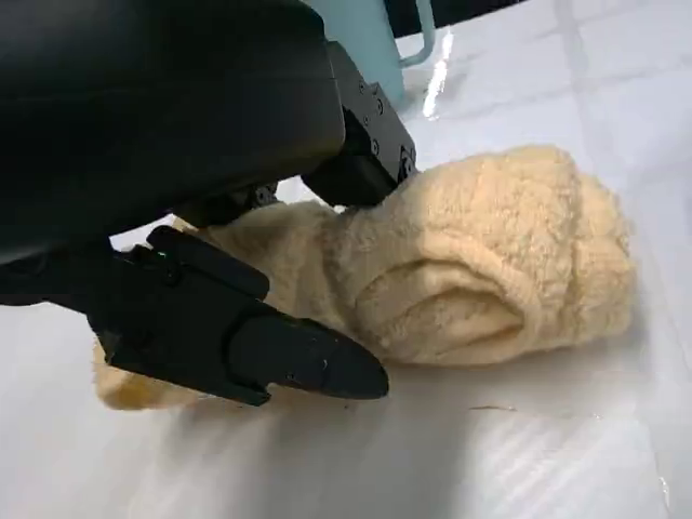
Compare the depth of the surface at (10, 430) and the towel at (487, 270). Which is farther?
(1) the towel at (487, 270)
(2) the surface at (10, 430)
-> 2
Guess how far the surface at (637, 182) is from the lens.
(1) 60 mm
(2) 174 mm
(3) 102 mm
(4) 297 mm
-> 2
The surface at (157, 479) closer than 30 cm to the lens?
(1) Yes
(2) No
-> 1
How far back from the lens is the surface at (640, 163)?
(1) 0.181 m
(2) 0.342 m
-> 1
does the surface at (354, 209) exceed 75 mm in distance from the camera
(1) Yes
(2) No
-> 1
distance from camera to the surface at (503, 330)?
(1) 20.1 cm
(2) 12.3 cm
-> 2
